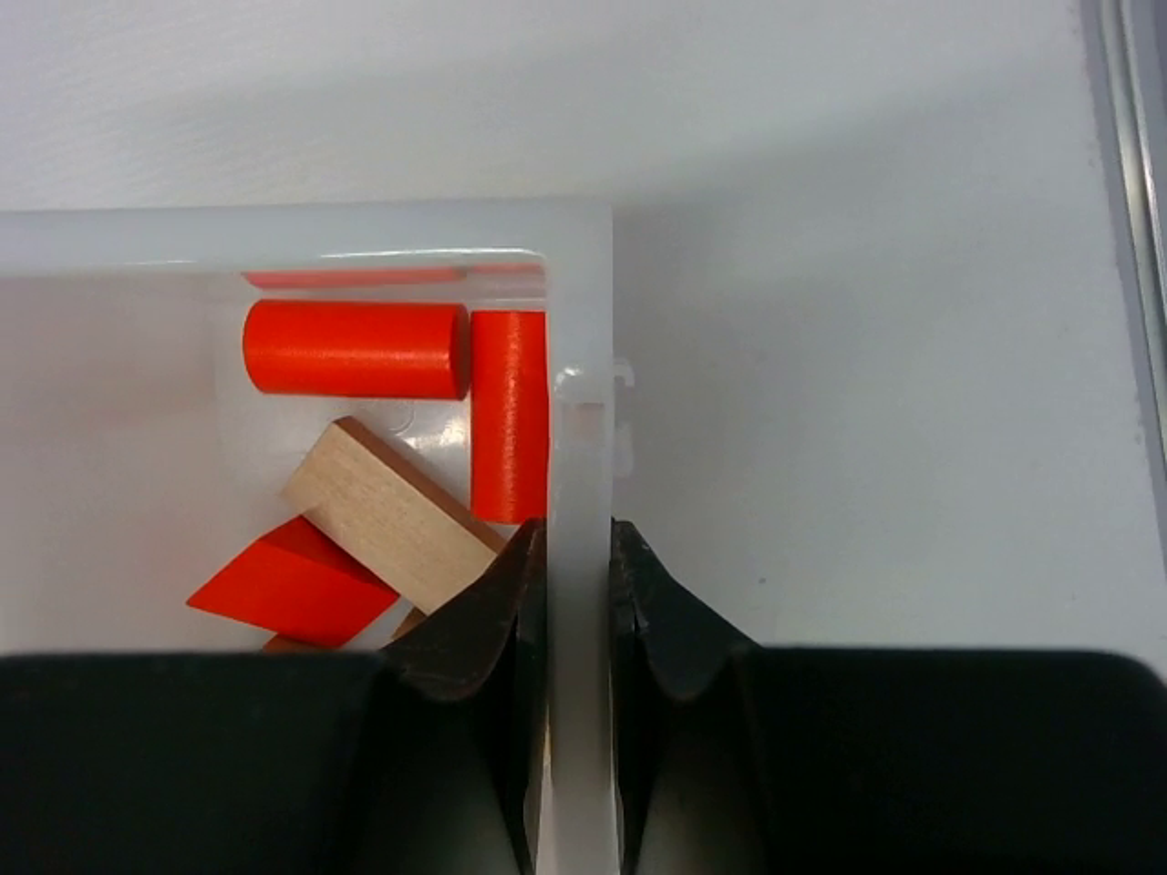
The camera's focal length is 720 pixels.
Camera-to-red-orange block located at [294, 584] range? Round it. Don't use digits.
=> eighteen centimetres
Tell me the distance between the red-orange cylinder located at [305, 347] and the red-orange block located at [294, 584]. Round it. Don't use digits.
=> six centimetres
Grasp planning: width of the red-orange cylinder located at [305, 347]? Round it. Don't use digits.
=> two centimetres
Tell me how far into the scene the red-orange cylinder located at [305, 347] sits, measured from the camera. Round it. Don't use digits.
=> sixteen centimetres
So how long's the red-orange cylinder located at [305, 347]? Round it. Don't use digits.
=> five centimetres
